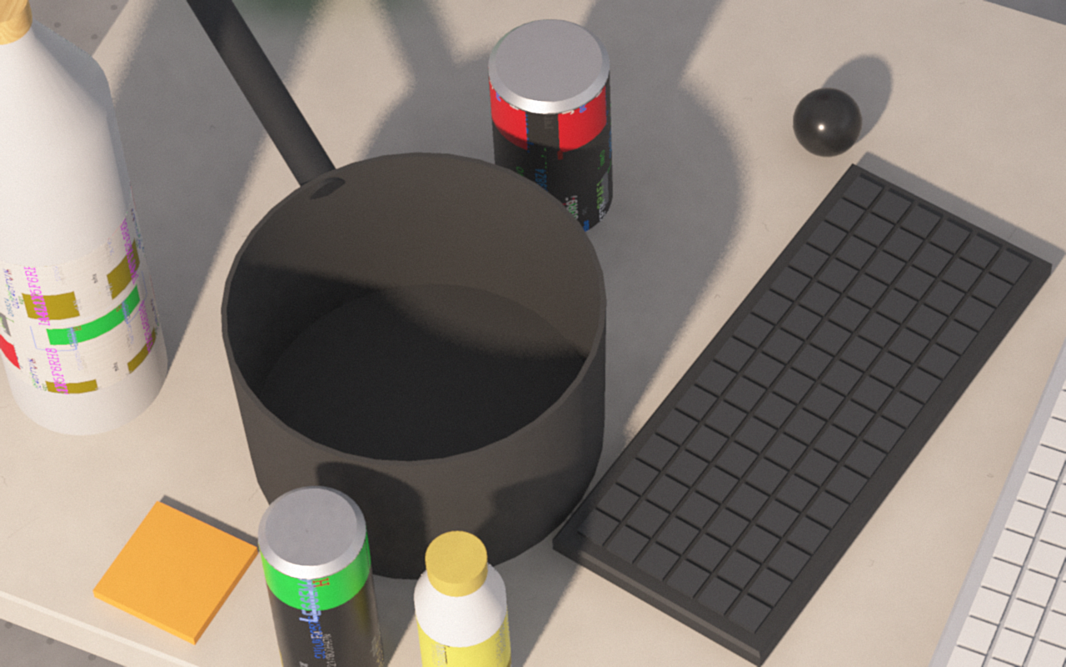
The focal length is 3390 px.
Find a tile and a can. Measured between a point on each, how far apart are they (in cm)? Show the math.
Tile: pixel (175, 573), depth ≈ 179.3 cm
Can: pixel (320, 580), depth ≈ 164.7 cm
Gap across the image ≈ 8.6 cm
Depth gap = 179.3 - 164.7 = 14.6 cm
Straight-line distance = √(gap across the image² + depth gap²) = √(8.6² + 14.6²) = 16.9 cm
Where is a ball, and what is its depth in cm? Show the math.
Position in the image: (827, 122)
Edge pixels: (827, 87), (827, 157)
Span in the image = 157 - 87 = 70 px
Physical span ≈ 3.9 cm
Depth = focal length × physical span / span in the image = 3390 × 3.9 / 70 = 188.9 cm
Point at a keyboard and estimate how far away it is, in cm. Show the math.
Position in the image: (802, 413)
Edge pixels: (711, 339), (899, 478)
Span in the image = √((899 - 711)² + (478 - 339)²) = 234 px
Physical span ≈ 13.2 cm
Depth = focal length × physical span / span in the image = 3390 × 13.2 / 234 = 191.2 cm
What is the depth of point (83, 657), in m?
2.866
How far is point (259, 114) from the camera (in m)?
1.829
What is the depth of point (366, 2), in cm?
202.7
